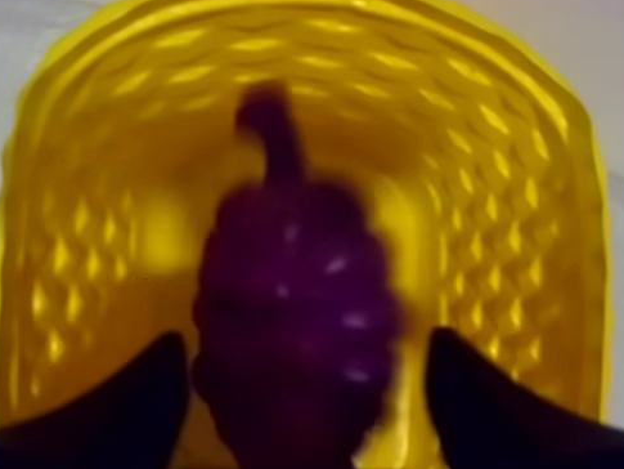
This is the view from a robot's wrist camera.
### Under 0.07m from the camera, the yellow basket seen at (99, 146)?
nope

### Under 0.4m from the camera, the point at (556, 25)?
yep

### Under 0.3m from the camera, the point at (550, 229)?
yep

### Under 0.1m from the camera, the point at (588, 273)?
nope

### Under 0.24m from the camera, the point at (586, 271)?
yep

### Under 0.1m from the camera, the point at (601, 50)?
nope

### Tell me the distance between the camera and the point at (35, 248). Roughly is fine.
About 0.12m from the camera.

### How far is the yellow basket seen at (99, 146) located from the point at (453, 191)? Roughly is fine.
0.14m or so.

